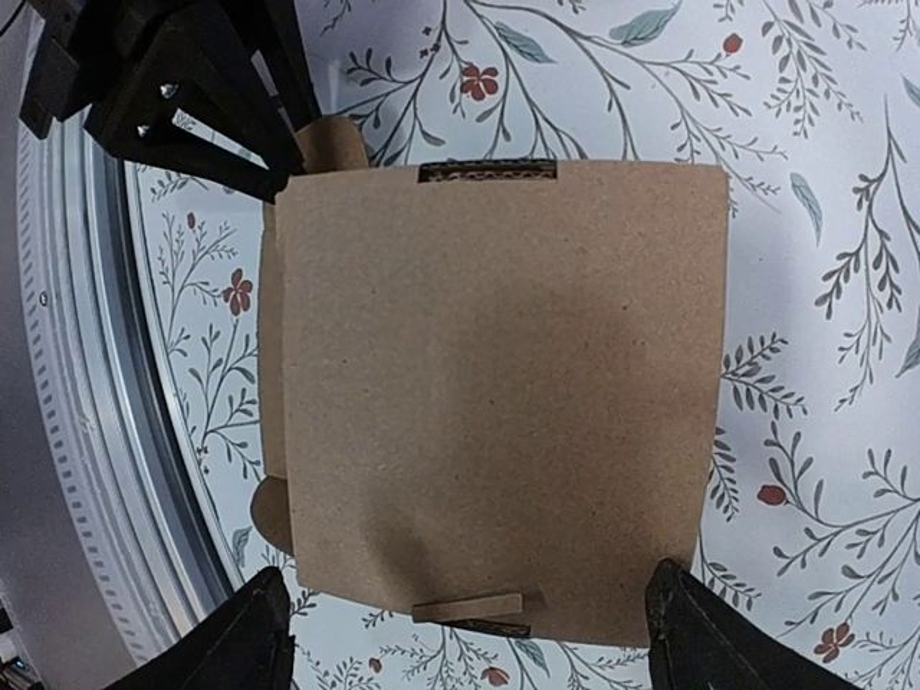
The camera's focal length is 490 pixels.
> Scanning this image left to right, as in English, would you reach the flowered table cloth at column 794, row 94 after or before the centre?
after
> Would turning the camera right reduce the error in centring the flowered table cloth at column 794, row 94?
yes
